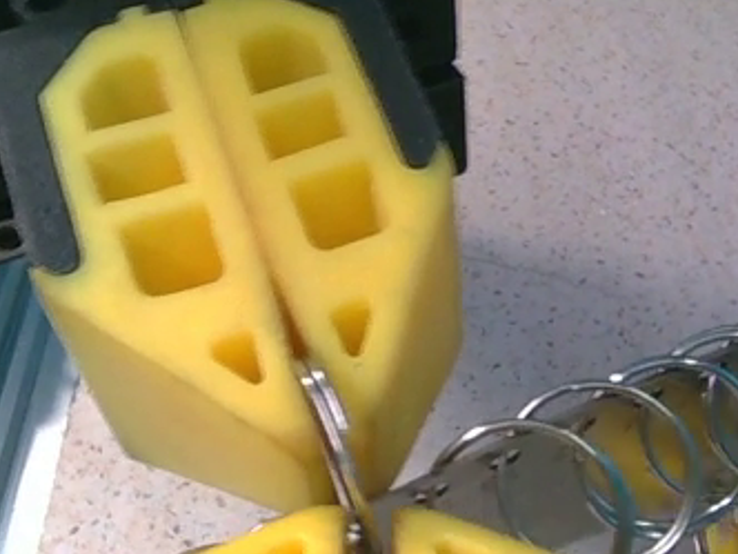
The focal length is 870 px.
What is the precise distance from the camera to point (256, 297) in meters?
0.096

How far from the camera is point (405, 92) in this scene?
10.9cm

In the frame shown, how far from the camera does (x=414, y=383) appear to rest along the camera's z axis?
100mm

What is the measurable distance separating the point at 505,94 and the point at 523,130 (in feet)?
0.113

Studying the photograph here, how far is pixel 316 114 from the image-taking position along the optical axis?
0.109m

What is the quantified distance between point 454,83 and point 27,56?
0.083 meters

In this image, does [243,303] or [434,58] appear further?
[434,58]

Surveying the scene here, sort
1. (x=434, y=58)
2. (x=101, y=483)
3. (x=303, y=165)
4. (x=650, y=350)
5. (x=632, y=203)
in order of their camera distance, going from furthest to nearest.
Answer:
(x=632, y=203), (x=650, y=350), (x=101, y=483), (x=434, y=58), (x=303, y=165)

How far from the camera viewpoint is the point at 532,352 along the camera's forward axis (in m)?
0.380

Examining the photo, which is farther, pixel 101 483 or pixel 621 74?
pixel 621 74

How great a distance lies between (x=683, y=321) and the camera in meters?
0.389

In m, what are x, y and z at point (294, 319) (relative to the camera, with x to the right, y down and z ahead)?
(-0.008, 0.005, 0.096)

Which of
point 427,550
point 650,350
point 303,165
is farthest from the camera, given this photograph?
point 650,350

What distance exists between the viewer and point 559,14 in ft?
1.845

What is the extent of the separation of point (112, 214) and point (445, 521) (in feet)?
0.165

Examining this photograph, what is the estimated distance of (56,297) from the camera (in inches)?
3.79

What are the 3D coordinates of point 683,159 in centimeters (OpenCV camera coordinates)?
(16.8, -6.3, 46.2)

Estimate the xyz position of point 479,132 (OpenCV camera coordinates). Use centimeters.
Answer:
(6.1, -8.1, 48.2)

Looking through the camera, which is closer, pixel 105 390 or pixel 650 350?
pixel 105 390

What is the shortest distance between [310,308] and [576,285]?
12.82 inches

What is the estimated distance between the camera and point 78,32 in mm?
116

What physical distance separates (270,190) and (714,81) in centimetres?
47.1

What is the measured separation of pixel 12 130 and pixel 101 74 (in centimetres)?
1.3
